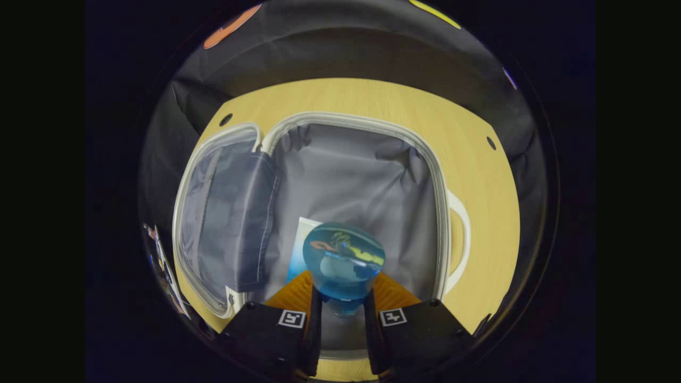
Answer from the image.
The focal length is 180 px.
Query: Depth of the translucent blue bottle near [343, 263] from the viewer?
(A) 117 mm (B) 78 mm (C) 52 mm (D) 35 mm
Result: (B)
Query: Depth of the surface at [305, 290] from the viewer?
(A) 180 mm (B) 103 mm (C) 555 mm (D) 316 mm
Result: (B)
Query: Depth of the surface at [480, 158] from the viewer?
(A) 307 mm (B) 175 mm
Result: (A)
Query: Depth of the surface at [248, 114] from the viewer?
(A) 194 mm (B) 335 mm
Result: (B)
